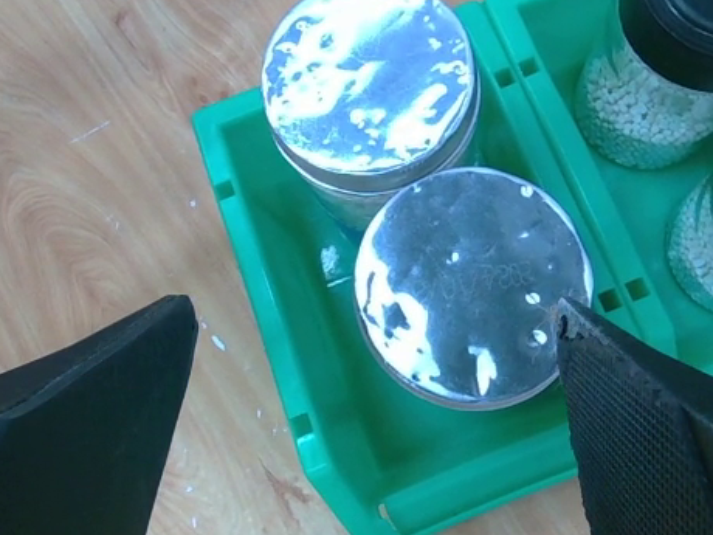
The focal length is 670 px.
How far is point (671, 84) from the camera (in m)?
0.230
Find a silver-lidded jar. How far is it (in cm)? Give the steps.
Position in the image: (369, 69)
Endpoints: (280, 148), (466, 30)
Span in the image = sqrt((466 - 280)^2 + (148 - 30)^2) = 220 px
Physical span ≈ 5.6 cm
Distance = focal length * physical span / span in the image = 670 * 5.6 / 220 = 17.1 cm
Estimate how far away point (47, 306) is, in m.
0.325
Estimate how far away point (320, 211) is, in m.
0.316
